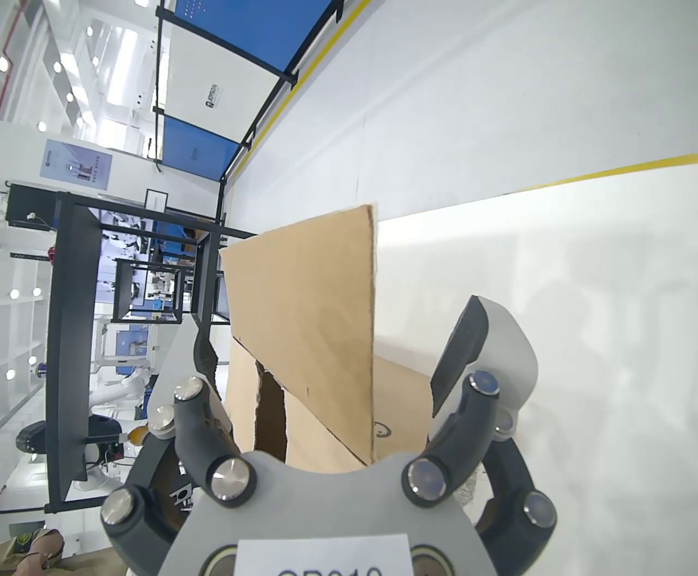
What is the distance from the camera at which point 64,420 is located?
0.637 metres

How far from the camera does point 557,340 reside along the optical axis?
0.193m

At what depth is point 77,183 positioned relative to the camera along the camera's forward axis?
278.3 centimetres

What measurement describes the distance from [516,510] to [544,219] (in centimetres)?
21.3

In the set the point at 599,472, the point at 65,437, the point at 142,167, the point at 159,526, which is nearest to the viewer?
the point at 159,526

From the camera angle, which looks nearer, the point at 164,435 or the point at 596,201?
the point at 164,435

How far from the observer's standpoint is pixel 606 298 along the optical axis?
170 millimetres

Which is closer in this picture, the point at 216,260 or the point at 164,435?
the point at 164,435

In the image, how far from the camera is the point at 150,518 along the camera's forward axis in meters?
0.060

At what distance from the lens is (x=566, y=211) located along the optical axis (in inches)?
7.52

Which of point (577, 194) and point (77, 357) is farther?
point (77, 357)

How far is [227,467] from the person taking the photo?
0.058 meters

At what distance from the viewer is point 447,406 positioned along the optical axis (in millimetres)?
75

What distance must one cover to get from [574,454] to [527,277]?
13.1 centimetres

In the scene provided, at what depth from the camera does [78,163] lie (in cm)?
275.0

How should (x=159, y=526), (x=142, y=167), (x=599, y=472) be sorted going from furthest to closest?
(x=142, y=167)
(x=599, y=472)
(x=159, y=526)

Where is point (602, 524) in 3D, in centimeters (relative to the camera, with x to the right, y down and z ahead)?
(17.3, 15.7, 15.9)

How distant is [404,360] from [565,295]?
179 mm

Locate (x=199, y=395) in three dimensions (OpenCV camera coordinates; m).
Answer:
(-0.042, 0.030, 0.075)

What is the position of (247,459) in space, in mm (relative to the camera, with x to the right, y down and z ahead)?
(-23, 40, 62)

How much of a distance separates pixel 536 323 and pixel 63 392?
983 millimetres

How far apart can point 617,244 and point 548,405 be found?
4.93 inches

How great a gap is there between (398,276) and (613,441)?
23.8 cm
